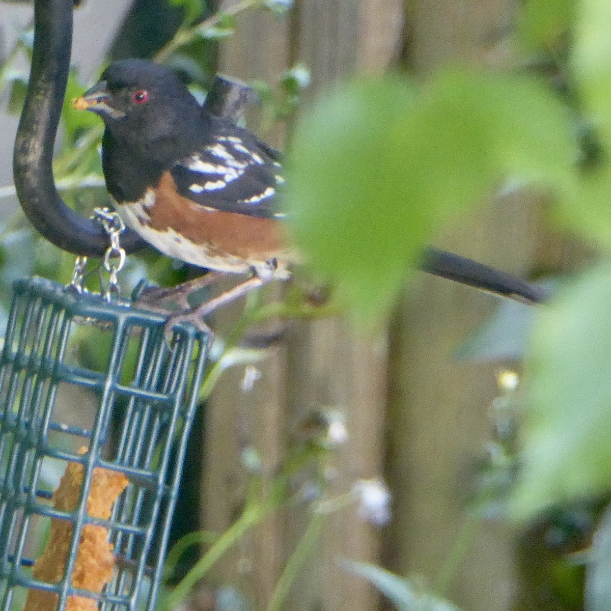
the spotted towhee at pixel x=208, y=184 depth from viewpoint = 64.0 centimeters
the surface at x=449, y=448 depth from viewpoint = 70.6 centimeters
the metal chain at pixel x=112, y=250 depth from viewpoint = 54.1 centimeters
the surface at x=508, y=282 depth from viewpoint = 56.6 centimeters
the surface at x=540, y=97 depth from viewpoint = 26.1 centimeters
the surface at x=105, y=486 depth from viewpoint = 56.0 centimeters
